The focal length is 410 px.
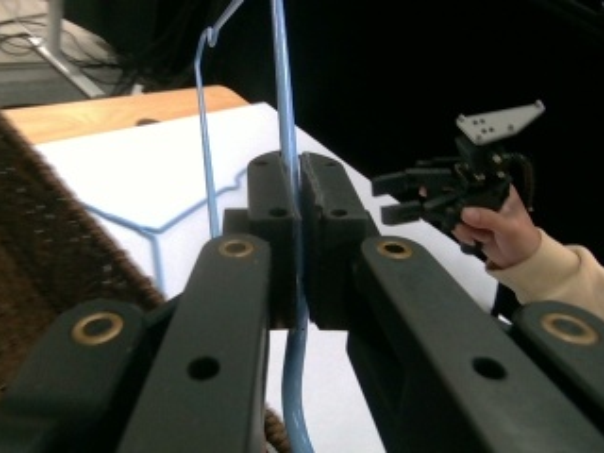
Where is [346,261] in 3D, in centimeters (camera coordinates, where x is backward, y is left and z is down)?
(-8.9, -0.9, 0.8)

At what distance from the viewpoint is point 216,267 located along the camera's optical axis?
7.2cm

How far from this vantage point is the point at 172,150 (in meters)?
0.521

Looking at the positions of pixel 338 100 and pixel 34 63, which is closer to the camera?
pixel 338 100

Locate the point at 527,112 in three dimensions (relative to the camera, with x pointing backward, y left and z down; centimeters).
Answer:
(-41.7, -21.9, -11.2)

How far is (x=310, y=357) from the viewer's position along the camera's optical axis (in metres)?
0.378

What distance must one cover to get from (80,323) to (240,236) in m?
0.033

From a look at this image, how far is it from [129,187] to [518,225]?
0.415 metres

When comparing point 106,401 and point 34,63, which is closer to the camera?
point 106,401

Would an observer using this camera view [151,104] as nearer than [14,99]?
Yes

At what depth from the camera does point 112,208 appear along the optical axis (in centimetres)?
39.8

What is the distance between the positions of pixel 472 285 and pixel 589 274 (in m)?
0.152

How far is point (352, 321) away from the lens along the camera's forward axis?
90mm

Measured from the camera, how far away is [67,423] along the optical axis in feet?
0.149

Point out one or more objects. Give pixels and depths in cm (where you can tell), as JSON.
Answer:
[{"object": "light blue hanger", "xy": [280, 93]}, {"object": "brown wicker basket", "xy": [10, 218], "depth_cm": 28.7}]

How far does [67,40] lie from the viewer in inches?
74.40

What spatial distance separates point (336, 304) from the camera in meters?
0.092

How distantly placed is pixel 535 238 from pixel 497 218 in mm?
63
